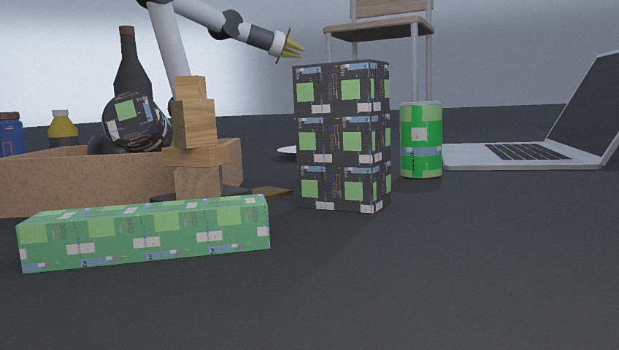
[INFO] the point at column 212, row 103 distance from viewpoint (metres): 0.458
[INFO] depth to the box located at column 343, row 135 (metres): 0.511
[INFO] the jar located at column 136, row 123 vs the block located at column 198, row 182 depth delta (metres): 0.194
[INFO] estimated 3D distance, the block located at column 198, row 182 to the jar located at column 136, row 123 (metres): 0.250
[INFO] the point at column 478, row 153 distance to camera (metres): 0.898
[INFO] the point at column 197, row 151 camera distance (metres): 0.453
